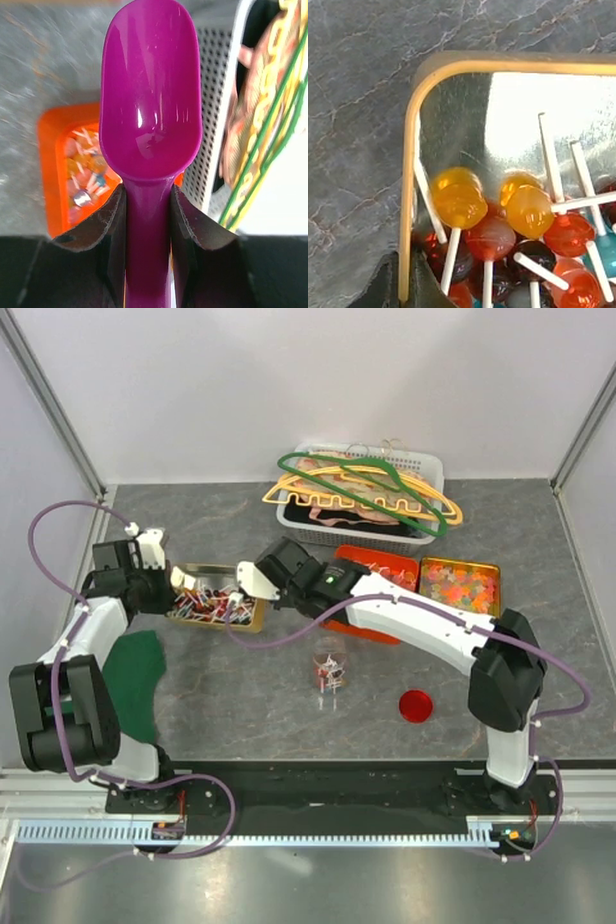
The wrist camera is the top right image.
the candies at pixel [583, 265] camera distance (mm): 159
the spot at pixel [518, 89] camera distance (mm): 159
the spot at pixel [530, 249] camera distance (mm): 159
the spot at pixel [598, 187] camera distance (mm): 168
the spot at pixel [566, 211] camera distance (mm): 159
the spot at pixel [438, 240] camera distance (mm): 159
